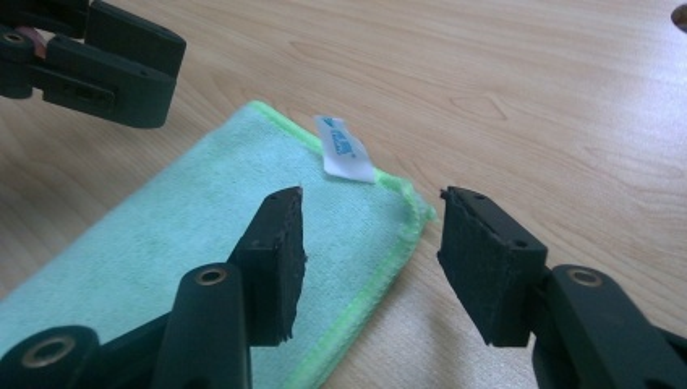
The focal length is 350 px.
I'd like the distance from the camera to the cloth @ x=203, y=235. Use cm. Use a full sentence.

The cloth @ x=203, y=235 sits 15.2 cm from the camera.

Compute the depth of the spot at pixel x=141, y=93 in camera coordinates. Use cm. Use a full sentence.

The camera is separated from the spot at pixel x=141, y=93 by 14.0 cm.

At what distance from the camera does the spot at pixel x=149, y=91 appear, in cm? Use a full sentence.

From the viewpoint of this photo, the spot at pixel x=149, y=91 is 14.1 cm away.

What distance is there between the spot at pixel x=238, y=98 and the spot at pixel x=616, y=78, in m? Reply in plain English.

Straight-line distance, the spot at pixel x=238, y=98 to the spot at pixel x=616, y=78: 0.213 m.

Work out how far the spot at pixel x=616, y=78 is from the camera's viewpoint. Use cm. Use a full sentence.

The estimated depth of the spot at pixel x=616, y=78 from the camera is 18.5 cm.

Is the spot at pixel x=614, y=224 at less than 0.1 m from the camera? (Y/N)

N

